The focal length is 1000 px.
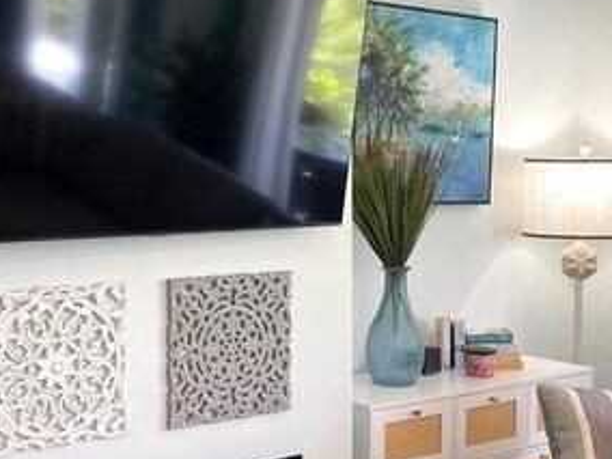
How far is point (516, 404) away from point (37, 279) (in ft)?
5.76

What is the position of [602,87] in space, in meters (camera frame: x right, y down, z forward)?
(1.20, -0.58, 4.14)

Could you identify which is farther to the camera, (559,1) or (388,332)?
(559,1)

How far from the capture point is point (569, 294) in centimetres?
424

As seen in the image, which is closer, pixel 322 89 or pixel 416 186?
pixel 322 89

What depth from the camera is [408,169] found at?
11.2 ft

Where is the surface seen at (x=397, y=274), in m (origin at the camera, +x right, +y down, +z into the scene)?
(0.29, 0.15, 3.23)

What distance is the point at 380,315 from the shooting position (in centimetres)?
327

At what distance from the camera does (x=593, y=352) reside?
4.18 meters

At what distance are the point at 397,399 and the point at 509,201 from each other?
1.25 metres

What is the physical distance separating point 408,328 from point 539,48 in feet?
4.88

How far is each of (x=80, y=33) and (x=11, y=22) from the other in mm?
161

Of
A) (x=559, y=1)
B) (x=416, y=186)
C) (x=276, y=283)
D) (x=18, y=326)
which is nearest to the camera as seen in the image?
(x=18, y=326)

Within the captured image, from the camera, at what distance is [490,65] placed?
12.7ft

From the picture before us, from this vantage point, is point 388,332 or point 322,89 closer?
point 322,89

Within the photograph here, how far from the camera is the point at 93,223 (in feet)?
7.63

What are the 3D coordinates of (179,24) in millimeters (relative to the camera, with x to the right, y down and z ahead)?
(-300, -486, 2379)

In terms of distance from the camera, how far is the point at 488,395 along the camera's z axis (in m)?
3.29

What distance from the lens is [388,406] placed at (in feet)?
9.88

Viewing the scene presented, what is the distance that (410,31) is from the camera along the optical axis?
3.61m

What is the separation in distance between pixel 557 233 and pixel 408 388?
960mm

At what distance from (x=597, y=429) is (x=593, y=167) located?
141 cm

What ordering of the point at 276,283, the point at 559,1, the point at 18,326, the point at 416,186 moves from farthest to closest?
1. the point at 559,1
2. the point at 416,186
3. the point at 276,283
4. the point at 18,326
